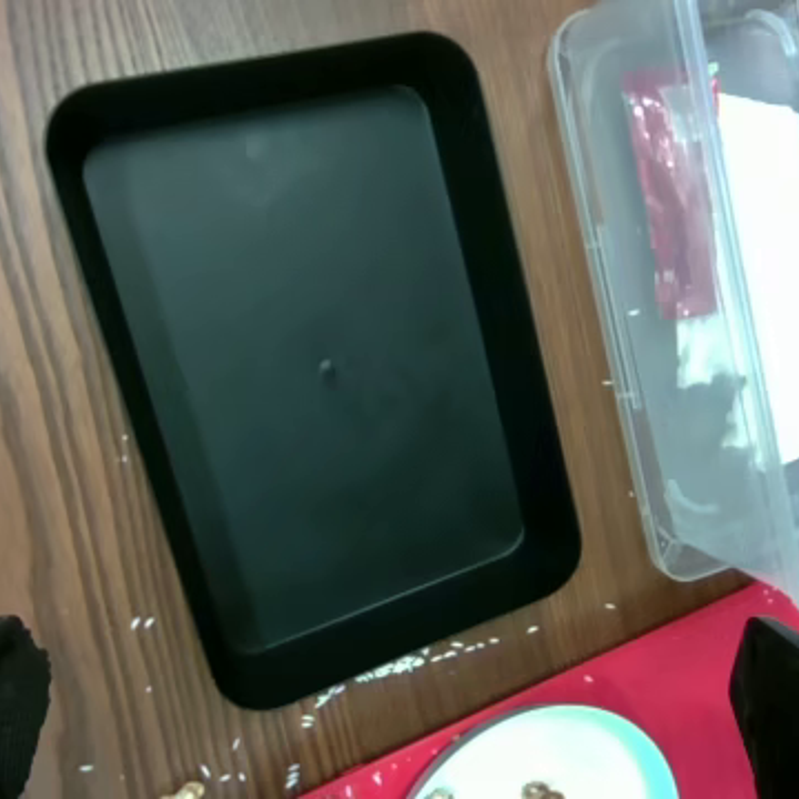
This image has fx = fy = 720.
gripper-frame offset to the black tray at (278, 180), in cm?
Move 5 cm left, 2 cm up and 28 cm forward.
